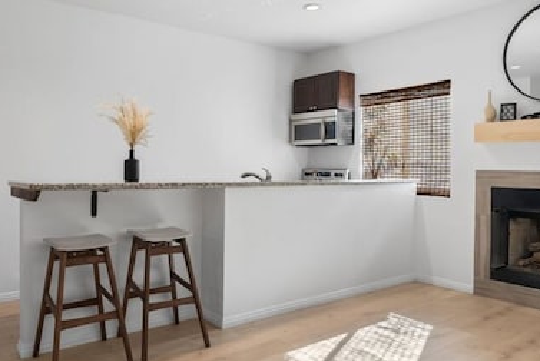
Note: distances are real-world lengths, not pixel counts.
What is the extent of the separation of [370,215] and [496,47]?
72.2 inches

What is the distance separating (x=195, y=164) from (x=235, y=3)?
1699 mm

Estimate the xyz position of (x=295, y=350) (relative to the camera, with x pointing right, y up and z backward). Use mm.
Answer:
(152, -1032, -2774)

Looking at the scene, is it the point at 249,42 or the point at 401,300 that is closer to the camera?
the point at 401,300

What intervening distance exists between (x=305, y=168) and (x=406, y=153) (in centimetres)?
139

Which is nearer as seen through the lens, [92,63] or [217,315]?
[217,315]

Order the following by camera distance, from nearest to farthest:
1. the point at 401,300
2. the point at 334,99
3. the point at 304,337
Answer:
1. the point at 304,337
2. the point at 401,300
3. the point at 334,99

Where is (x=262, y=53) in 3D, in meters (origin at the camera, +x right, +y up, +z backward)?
(-0.09, 1.52, -5.35)

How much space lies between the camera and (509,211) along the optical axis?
13.3ft

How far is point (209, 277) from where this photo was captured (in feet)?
10.6

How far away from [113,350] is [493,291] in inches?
126

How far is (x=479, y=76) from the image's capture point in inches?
163

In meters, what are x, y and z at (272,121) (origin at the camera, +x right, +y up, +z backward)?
(0.03, 0.73, -5.47)

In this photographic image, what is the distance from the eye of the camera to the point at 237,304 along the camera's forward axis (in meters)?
3.18

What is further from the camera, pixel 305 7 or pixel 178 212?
pixel 305 7

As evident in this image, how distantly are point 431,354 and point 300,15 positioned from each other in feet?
10.1

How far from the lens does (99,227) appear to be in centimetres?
282

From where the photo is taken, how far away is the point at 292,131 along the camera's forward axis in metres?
5.60

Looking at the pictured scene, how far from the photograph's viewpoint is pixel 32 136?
3.72 metres

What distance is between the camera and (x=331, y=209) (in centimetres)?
377

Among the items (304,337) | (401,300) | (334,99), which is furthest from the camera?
(334,99)

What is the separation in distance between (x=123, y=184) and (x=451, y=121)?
126 inches

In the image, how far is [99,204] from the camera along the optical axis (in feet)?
9.23
